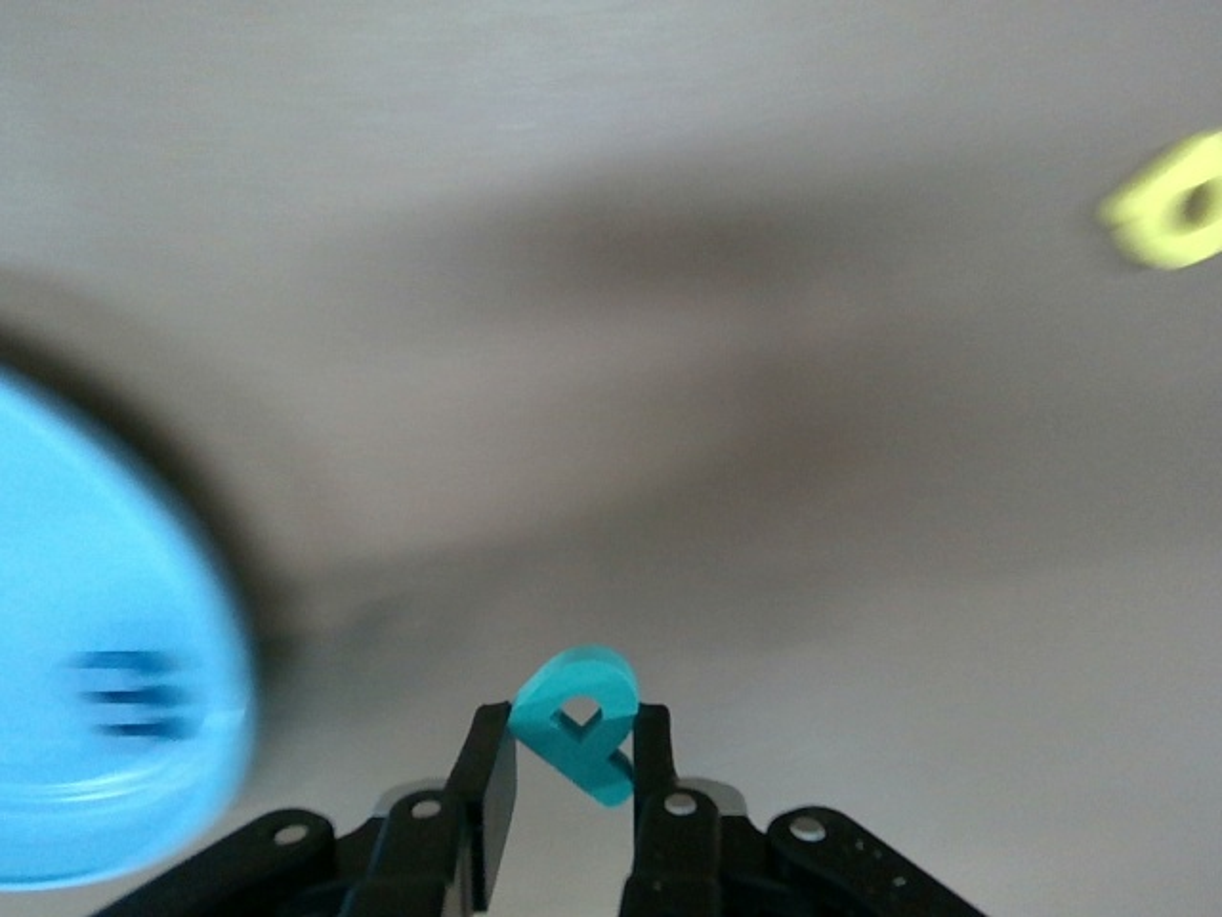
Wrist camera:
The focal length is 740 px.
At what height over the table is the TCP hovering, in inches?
2.5

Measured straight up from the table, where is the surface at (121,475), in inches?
1.0

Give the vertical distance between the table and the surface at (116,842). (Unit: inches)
0.8

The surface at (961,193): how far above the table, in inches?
0.0

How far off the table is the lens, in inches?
7.3

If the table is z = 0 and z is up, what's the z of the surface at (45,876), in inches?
0.9

